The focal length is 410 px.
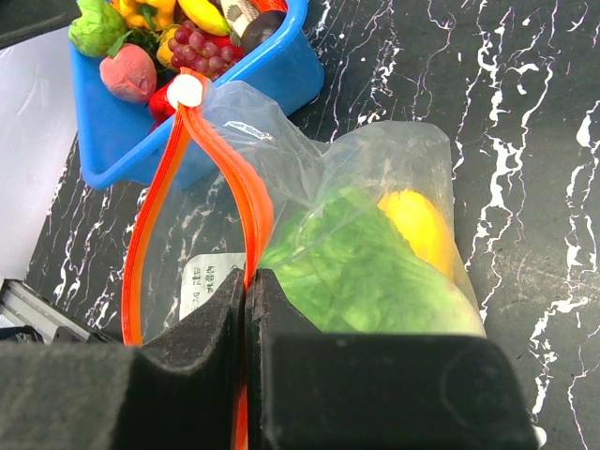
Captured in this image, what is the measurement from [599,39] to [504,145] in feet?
0.359

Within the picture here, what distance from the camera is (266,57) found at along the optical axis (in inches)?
14.23

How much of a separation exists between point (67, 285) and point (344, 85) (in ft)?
1.706

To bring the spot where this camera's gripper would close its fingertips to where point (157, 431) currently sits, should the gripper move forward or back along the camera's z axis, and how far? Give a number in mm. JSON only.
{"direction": "back", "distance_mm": 107}

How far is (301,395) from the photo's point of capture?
0.033 metres

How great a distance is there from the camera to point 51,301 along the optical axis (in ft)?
2.084

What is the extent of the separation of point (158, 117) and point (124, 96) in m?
0.052

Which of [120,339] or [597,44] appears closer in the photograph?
[597,44]

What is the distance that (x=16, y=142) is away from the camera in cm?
67.1

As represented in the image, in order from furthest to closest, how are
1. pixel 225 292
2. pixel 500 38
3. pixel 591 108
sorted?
pixel 500 38, pixel 591 108, pixel 225 292

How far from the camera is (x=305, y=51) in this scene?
0.408 meters

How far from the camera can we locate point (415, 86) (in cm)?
42.1

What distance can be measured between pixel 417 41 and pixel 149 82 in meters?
0.337

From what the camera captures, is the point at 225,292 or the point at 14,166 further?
the point at 14,166

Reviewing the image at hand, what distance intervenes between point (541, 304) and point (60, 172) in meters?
0.765

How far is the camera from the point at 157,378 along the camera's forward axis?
40 millimetres

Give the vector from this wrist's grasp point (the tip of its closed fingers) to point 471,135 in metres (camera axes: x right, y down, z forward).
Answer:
(0.175, -0.100, 0.235)

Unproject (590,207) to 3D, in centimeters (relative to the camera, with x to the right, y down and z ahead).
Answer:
(22.2, -1.3, 32.6)

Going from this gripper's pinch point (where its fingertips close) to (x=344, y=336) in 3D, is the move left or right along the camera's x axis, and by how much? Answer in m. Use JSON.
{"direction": "right", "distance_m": 0.023}

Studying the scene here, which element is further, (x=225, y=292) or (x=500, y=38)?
(x=500, y=38)

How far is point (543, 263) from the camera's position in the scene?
33.1cm

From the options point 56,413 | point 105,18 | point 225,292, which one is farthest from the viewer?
point 105,18

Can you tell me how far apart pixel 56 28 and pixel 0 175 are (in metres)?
0.546

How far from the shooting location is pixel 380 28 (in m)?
0.460

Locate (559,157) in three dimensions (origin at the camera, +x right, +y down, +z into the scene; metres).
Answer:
(0.210, -0.055, 0.345)

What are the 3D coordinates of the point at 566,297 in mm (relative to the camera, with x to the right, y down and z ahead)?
(200, 55, 318)

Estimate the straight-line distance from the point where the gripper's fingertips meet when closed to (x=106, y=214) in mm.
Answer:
551
